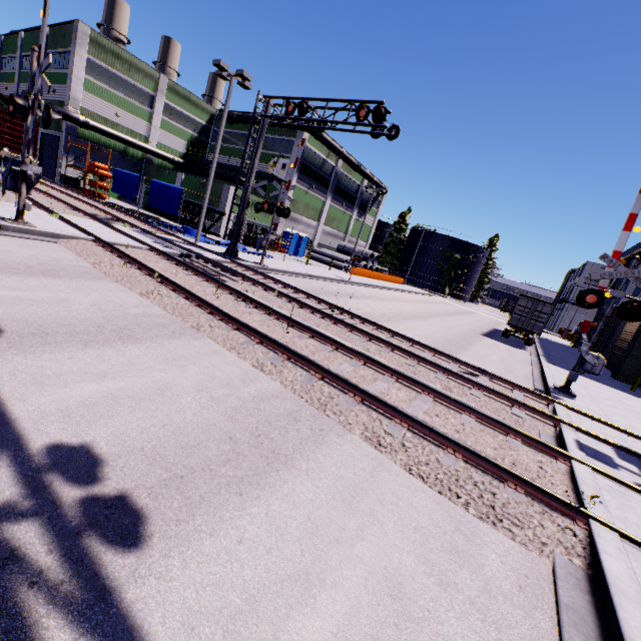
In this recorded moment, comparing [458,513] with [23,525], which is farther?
[458,513]

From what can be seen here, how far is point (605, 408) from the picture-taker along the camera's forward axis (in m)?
11.5

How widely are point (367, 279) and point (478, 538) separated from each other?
35.3 meters

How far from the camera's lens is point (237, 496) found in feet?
10.8

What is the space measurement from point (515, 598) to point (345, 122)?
1628cm

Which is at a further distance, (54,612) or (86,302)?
(86,302)

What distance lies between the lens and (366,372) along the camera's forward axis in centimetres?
781

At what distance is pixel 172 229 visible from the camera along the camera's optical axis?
2322cm

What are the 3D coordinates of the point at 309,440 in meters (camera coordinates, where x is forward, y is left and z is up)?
(4.61, 0.15, -1.72)

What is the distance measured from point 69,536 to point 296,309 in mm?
9777

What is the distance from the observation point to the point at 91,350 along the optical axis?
510cm

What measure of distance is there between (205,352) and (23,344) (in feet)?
8.73

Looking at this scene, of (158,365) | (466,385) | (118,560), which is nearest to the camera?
(118,560)

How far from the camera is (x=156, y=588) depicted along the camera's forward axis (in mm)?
2320

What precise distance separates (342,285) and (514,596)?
2318 cm

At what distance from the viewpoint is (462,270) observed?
6969 cm

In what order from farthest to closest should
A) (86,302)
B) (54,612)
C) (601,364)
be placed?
(601,364) → (86,302) → (54,612)

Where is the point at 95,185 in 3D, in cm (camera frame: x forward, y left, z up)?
(2880, 2020, 1210)

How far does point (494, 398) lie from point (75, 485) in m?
9.33

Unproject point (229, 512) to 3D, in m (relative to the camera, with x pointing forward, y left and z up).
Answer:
(3.10, 0.88, -1.85)

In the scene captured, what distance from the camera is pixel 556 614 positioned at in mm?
3139

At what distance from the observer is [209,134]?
4428 centimetres

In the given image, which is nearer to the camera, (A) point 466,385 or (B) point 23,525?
(B) point 23,525
